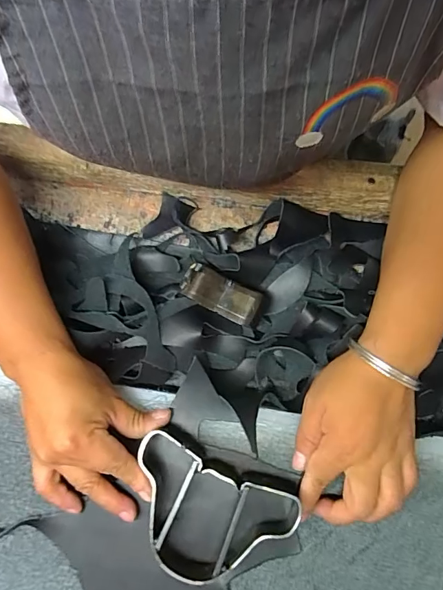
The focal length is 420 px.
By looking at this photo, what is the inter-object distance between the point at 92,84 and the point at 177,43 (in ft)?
0.182

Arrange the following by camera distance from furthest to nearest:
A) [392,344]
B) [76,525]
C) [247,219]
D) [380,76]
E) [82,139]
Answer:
[247,219], [76,525], [392,344], [82,139], [380,76]

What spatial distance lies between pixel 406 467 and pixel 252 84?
0.986ft

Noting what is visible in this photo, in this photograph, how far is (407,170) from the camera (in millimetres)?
344

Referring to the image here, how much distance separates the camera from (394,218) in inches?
13.61

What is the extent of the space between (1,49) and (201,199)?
0.235m

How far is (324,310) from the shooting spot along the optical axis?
0.373 meters

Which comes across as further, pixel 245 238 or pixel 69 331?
pixel 245 238

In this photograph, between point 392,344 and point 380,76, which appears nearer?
point 380,76

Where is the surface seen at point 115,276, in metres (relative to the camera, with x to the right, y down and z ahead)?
(-0.098, -0.017, 0.386)

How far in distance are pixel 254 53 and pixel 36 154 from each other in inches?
11.27

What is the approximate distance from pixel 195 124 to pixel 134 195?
20.2cm

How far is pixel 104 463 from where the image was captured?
0.313m

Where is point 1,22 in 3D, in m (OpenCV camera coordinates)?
(-0.101, -0.125, 0.192)

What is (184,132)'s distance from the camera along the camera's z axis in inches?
9.73

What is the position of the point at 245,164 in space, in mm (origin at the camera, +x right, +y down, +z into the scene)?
(16, -85, 271)

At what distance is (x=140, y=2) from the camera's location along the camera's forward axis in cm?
18.1

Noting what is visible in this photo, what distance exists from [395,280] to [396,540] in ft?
0.701

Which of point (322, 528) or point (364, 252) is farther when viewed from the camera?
point (364, 252)

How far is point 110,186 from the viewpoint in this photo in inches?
16.78

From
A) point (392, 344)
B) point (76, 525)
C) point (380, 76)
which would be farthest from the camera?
point (76, 525)

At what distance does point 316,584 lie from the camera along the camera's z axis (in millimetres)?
339

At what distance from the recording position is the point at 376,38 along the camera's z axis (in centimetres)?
20.3
